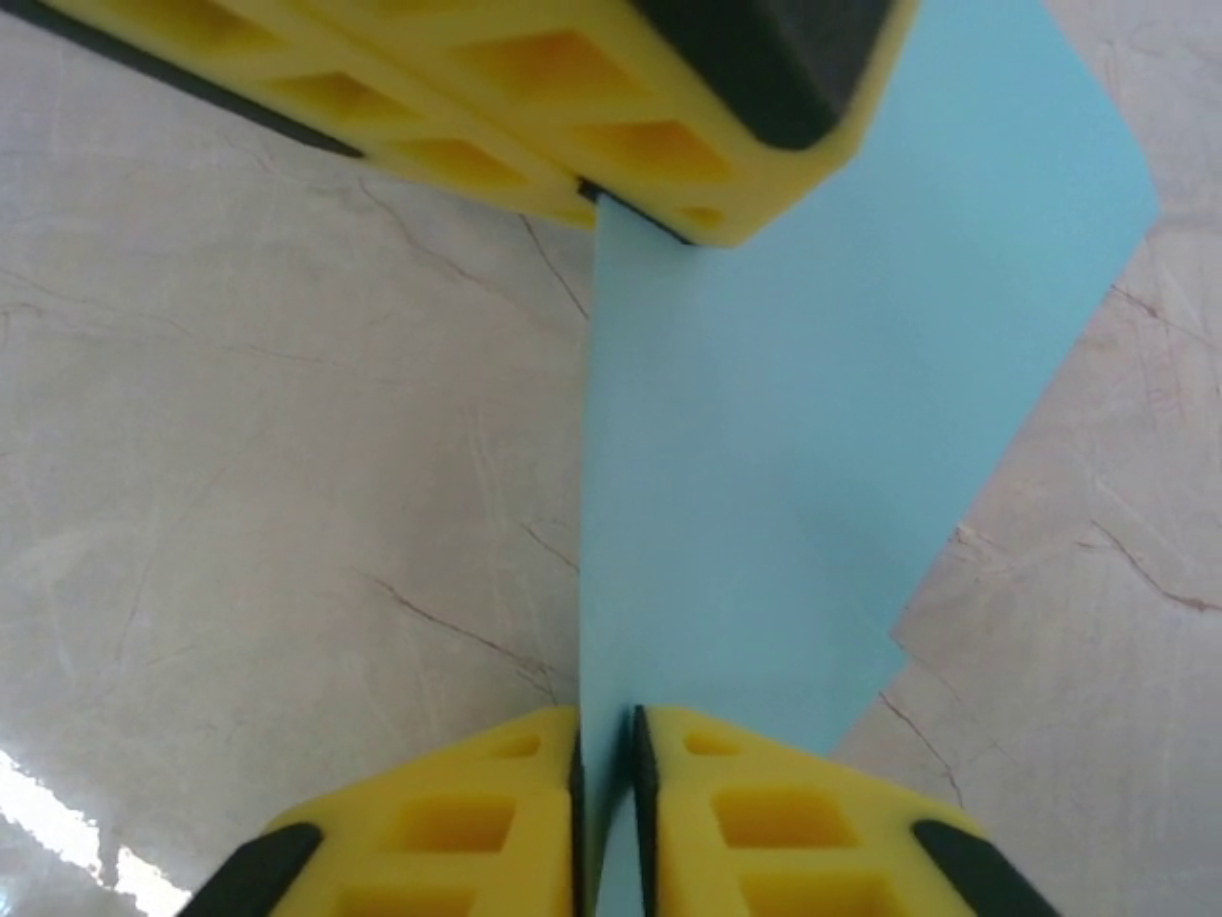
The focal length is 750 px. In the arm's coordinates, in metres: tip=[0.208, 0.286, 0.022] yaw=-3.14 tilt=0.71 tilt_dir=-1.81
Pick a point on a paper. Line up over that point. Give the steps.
Paper: pixel (808, 396)
Where the gripper would land: (614, 744)
Error right in the picture ≈ 0.034 m
Error up in the picture ≈ 0.050 m
Picture right, in the arm's axes = (cos(yaw), sin(yaw)) = (cos(-3.14), sin(-3.14)) = (-1.000, -0.002)
Picture up, in the arm's axes = (-sin(yaw), cos(yaw)) = (0.002, -1.000)
Move = error right * picture right + error up * picture up = 0.034 * (-1.000, -0.002) + 0.050 * (0.002, -1.000) = (-0.034, -0.050) m
Target = tip + move = (0.208, 0.286) + (-0.034, -0.050) = (0.174, 0.236) m
Length of the move = sqrt((-0.034)^2 + (-0.050)^2) = 0.060 m
Lined up before the move (within 0.02 m)? 0.060 >= 0.02, so no
